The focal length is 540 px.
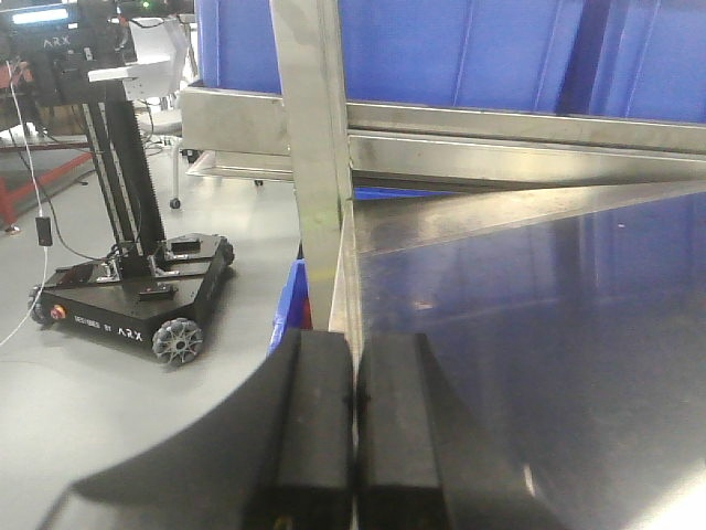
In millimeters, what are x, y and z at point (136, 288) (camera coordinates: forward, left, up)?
(1732, 646, -153)

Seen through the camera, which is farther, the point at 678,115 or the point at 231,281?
the point at 231,281

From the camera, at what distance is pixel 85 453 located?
127.8 centimetres

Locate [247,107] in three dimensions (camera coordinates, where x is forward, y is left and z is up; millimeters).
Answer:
(615, 104, 150)

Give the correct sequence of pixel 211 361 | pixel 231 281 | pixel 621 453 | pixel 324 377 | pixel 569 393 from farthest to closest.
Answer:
pixel 231 281 → pixel 211 361 → pixel 569 393 → pixel 621 453 → pixel 324 377

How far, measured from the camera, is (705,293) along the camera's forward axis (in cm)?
39.5

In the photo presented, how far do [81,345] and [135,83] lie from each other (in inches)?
32.53

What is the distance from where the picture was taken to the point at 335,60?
0.56 m

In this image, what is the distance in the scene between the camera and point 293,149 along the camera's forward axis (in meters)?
0.58

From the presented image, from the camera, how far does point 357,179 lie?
0.62 m

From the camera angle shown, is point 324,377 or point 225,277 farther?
point 225,277

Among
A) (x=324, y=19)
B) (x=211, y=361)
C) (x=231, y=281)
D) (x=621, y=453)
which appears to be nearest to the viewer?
(x=621, y=453)

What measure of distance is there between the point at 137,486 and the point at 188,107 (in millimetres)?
609

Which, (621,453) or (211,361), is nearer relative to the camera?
(621,453)

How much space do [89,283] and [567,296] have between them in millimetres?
1707

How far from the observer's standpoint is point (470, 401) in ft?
1.01

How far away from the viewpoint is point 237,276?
205.8cm

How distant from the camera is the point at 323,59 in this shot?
550 mm

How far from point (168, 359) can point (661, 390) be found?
1.45m

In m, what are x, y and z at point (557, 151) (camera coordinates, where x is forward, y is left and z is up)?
(0.603, -0.239, 0.098)

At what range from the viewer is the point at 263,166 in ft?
2.10

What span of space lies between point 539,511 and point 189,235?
2037mm

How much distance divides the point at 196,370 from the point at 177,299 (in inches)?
9.29
